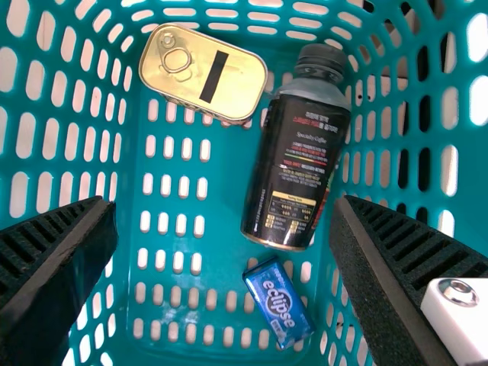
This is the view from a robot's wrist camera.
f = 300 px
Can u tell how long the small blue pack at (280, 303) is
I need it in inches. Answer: Looks like 3 in.
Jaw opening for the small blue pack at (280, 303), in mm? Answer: Somewhere near 37 mm.
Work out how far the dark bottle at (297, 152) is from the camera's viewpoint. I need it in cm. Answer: I'd estimate 22 cm.
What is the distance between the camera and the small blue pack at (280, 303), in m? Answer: Around 0.27 m.
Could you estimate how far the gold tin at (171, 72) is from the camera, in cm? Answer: That's 24 cm.
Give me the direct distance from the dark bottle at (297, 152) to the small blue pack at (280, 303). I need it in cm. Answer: The distance is about 14 cm.
